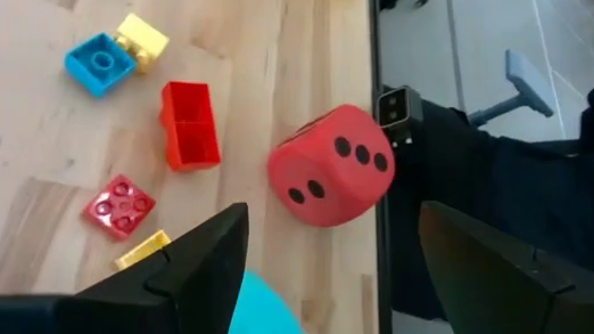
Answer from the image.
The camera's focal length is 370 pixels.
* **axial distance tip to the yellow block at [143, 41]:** 18cm
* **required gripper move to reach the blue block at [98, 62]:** Left by 16cm, up by 3cm and forward by 17cm
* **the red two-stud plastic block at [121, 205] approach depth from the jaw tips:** 12cm
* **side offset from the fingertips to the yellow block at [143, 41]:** Left by 13cm
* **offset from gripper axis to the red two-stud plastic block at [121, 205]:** Left by 13cm and down by 6cm
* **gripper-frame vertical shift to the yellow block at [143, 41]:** Up by 4cm
